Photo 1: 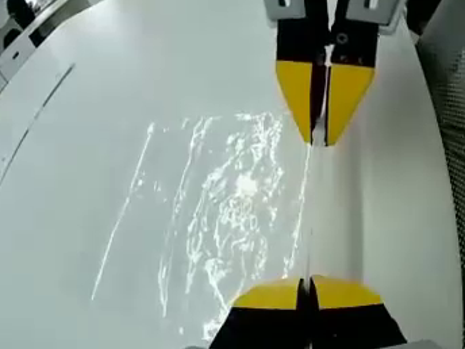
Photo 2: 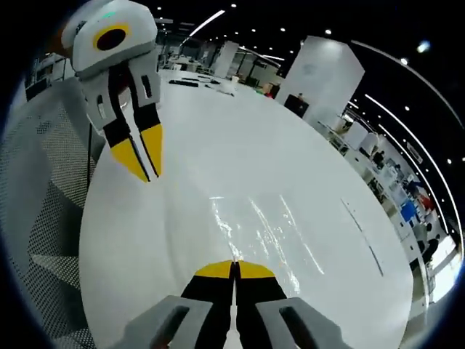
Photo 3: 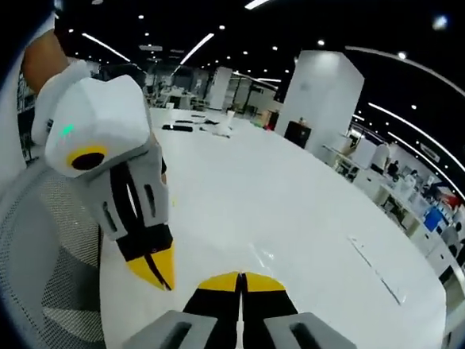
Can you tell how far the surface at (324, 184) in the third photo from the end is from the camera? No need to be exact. Its depth is about 181 millimeters.
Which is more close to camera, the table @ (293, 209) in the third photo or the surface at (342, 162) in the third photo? The table @ (293, 209) in the third photo is in front.
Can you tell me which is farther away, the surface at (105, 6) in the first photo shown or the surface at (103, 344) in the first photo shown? It would be the surface at (105, 6) in the first photo shown.
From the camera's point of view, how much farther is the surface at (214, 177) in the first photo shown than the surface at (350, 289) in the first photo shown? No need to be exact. Around 123 millimeters, I think.
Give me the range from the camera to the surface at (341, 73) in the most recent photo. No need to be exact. 1885 millimeters, roughly.
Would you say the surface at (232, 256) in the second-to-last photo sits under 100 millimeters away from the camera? nope
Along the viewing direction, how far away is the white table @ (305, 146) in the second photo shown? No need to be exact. Depth: 588 millimeters.
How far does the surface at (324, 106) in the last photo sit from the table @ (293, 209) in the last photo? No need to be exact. About 2338 millimeters.
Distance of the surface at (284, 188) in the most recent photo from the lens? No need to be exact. Looks like 542 millimeters.
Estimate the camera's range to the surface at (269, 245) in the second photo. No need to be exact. Close to 201 millimeters.
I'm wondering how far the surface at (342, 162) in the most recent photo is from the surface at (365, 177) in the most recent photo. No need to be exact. I'd say 513 millimeters.
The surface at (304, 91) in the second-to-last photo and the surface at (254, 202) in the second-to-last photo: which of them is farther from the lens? The surface at (304, 91) in the second-to-last photo is the more distant one.
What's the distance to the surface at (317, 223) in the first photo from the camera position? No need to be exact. Roughly 169 millimeters from the viewpoint.
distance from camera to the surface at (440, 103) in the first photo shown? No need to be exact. It's about 188 millimeters away.
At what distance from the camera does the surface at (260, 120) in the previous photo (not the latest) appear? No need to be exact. The depth is 580 millimeters.
